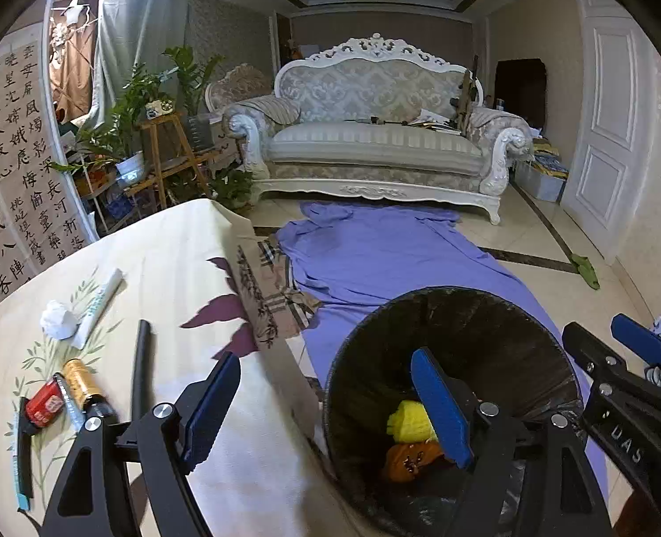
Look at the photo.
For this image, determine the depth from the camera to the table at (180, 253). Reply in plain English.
The distance between the lens and the table at (180, 253) is 0.253m.
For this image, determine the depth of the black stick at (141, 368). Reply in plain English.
The distance between the lens and the black stick at (141, 368) is 0.141m.
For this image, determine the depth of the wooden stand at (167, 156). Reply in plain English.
The distance between the lens and the wooden stand at (167, 156) is 1.121m.
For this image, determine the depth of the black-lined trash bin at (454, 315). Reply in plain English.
The distance between the lens and the black-lined trash bin at (454, 315) is 0.299m.
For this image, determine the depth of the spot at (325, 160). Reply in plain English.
The distance between the lens and the spot at (325, 160) is 1.484m.
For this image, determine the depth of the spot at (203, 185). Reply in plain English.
The distance between the lens and the spot at (203, 185) is 1.303m.
